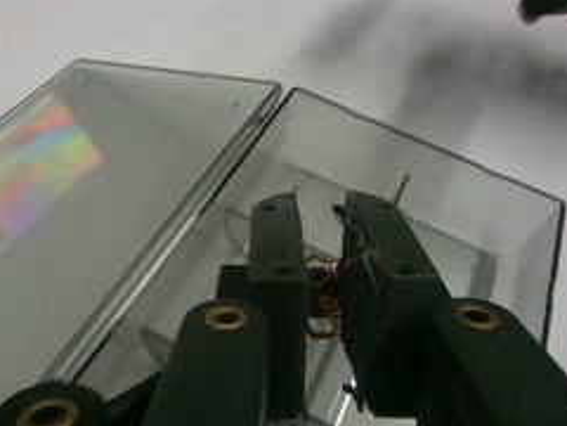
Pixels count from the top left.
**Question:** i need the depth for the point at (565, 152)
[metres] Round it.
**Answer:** 0.30

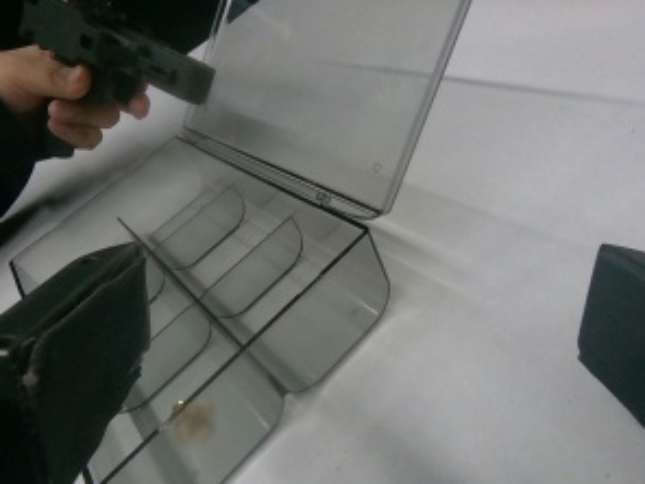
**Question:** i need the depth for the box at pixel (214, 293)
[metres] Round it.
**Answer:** 0.25

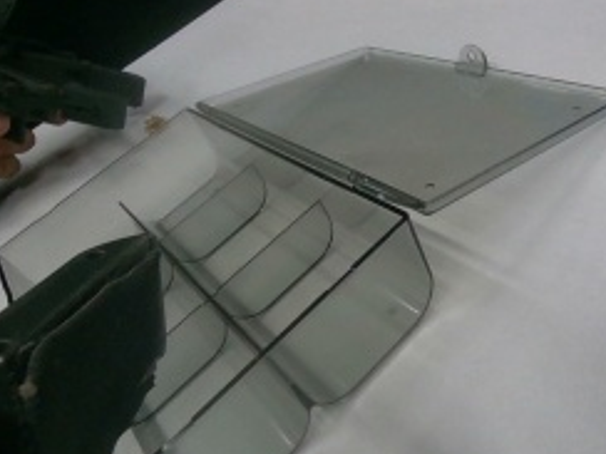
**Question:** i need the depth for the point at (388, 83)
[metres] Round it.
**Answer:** 0.32

